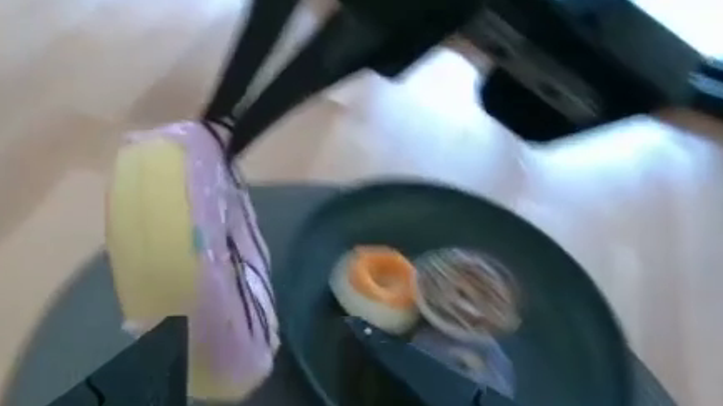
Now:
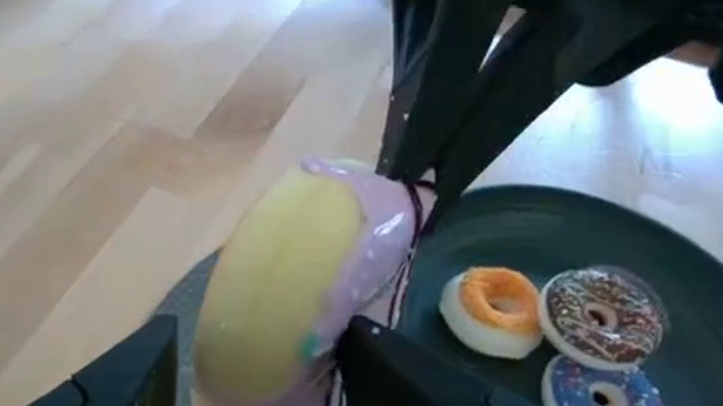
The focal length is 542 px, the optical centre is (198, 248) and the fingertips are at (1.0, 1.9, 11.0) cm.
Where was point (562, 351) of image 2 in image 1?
[432, 324]
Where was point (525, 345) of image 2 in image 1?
[403, 318]
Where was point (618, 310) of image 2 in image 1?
[477, 287]
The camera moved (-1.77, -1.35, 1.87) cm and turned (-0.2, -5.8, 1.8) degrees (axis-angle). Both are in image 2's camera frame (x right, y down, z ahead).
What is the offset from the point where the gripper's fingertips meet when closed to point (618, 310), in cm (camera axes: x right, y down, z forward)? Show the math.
In image 1: (477, 287)
Lens distortion: small
Corrected for the turn = (477, 287) rotated by (0.2, 5.8, -1.8) degrees = (552, 277)
Parallax in x = 552 - 618 = -66 px
Pixels from centre = 552 - 198 = 354 px
Depth = (focal length · move right - pixels from centre · move ahead) / parallax = (542 · (-1.77) - 354 · 1.87) / (-66) = (-959.34 - 661.98) / (-66) = -1621.32 / (-66) = 24.6 cm
Right of the camera ≈ 19.4 cm
Down from the camera ≈ 2.8 cm
From the fingertips = (right, down, depth) - fingertips = (19.4, 2.8, 24.6) - (1.0, 1.9, 11.0) = (18.4, 0.9, 13.6) cm
If I closed now, would that point be between the fingertips? no
